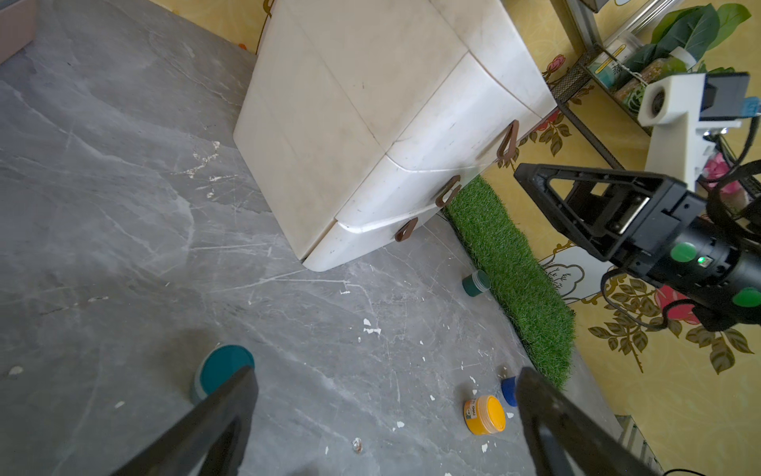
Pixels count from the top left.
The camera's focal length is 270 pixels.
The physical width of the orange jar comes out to 1.7 inches.
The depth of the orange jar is 11.5 inches.
